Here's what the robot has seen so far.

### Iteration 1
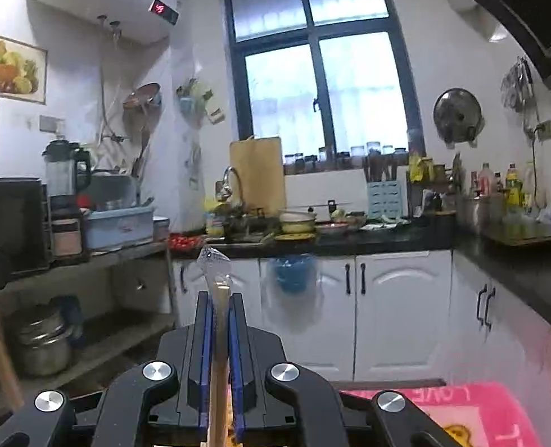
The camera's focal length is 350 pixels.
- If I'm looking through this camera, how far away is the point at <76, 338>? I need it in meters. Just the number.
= 1.10
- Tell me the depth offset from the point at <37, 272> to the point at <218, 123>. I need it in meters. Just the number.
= 1.24

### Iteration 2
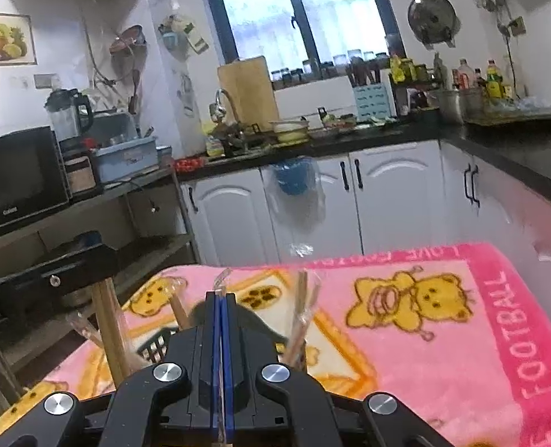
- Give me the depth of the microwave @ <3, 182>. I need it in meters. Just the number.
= 0.75
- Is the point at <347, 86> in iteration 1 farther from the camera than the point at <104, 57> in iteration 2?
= yes
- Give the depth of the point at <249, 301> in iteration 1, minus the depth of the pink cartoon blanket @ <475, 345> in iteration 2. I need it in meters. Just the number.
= 1.11
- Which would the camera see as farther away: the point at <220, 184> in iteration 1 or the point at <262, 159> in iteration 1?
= point at <262, 159> in iteration 1
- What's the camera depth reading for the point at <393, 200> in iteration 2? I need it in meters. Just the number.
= 1.45
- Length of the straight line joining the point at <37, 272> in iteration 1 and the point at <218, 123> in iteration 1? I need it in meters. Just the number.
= 1.51
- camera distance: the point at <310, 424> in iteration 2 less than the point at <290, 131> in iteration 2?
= yes
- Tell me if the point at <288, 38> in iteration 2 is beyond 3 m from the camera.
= no
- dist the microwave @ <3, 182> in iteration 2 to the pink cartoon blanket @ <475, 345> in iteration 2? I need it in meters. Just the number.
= 1.14
